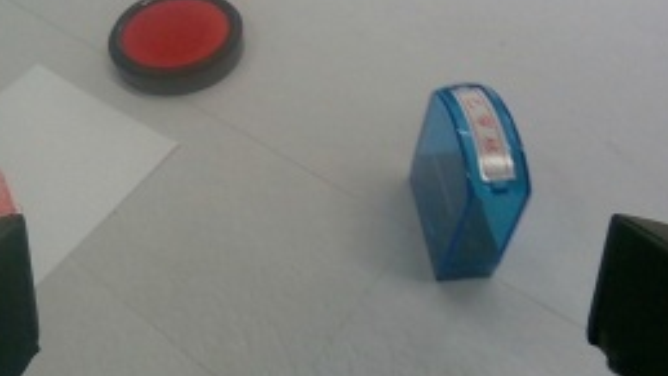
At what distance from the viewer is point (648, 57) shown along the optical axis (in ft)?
0.941

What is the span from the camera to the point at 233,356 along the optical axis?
194 millimetres

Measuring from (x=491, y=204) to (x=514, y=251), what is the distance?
52 millimetres

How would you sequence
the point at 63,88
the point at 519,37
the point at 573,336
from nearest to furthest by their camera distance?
the point at 573,336
the point at 63,88
the point at 519,37

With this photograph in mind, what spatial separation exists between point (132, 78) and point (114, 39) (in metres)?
0.027

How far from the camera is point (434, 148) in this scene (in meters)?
0.204

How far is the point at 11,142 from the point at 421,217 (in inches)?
7.55

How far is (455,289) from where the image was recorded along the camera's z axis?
0.698 feet

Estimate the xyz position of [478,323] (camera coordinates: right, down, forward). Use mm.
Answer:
(50, 48, 205)

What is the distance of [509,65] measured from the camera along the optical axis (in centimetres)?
28.2

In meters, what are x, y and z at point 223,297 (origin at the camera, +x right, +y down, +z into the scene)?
(-0.042, 0.041, 0.208)

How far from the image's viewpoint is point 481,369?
0.196 metres

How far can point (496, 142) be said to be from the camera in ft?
0.587

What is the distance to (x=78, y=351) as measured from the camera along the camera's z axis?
0.193 metres

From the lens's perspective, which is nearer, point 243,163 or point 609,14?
point 243,163

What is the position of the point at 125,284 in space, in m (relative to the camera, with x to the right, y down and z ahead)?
(-0.081, 0.038, 0.209)

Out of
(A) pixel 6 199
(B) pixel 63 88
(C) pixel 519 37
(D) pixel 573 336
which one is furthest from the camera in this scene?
(C) pixel 519 37

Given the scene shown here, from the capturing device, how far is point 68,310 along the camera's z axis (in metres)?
0.202

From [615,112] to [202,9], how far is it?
20.2 cm

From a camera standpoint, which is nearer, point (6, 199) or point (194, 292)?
point (194, 292)

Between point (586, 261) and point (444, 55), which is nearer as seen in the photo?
point (586, 261)

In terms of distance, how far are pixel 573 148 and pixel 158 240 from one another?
0.587 feet

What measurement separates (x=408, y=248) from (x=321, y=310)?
0.043 meters
